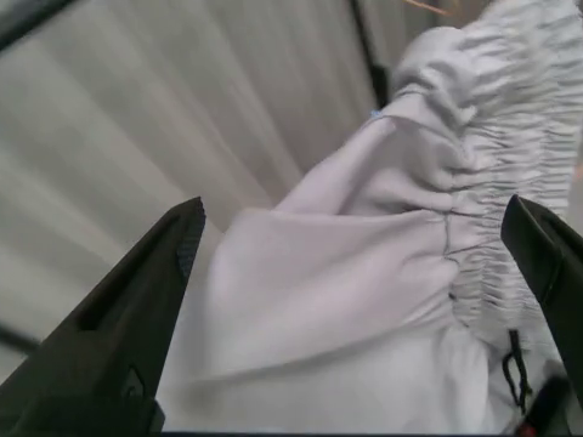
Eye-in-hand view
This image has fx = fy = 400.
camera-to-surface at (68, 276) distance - 112cm
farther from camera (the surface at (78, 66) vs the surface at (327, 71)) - the surface at (327, 71)
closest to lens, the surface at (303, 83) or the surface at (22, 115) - the surface at (22, 115)
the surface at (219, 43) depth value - 112cm
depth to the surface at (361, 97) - 161cm
